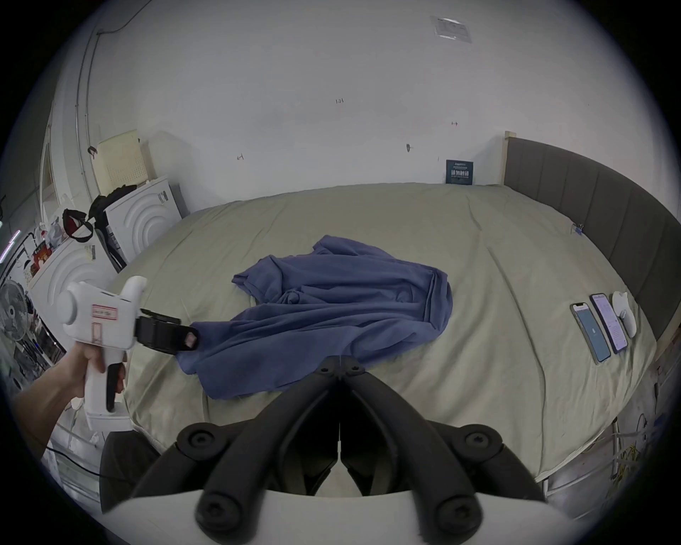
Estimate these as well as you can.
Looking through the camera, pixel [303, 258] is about 364 mm away.
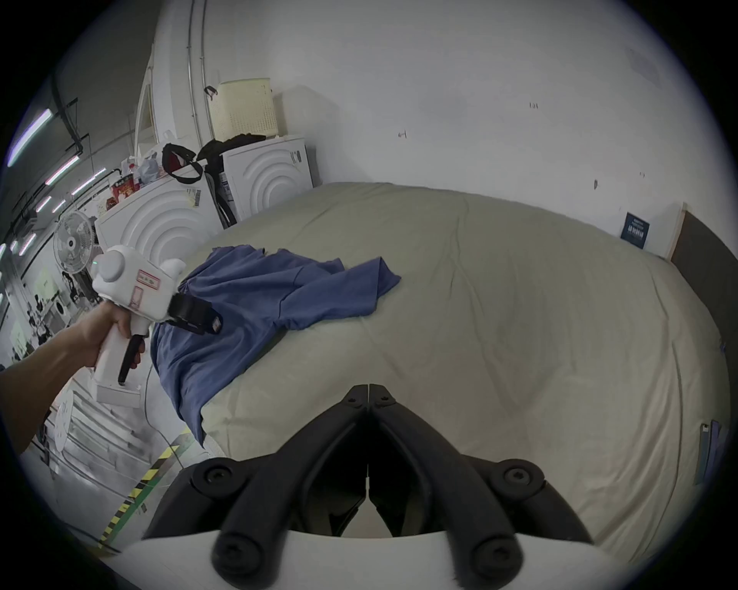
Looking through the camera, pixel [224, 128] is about 866 mm away.
